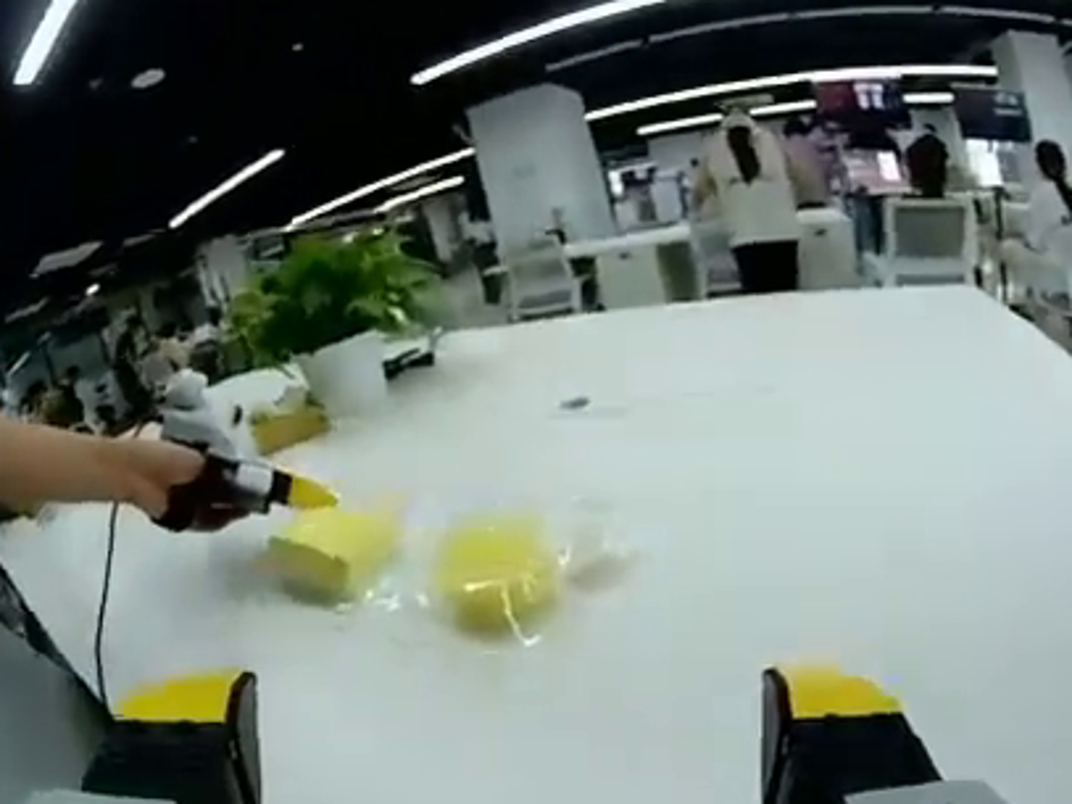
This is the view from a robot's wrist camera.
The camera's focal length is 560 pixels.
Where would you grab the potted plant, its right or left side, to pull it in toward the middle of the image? right
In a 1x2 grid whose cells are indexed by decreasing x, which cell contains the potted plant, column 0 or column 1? column 1
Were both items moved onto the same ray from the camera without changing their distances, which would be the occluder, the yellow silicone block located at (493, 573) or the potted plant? the yellow silicone block
